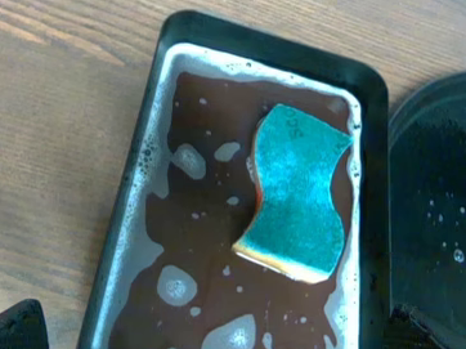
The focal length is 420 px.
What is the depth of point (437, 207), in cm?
35.0
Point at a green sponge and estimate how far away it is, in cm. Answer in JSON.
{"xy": [292, 240], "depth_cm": 28.0}
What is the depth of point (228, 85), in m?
0.335
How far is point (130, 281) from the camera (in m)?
0.264
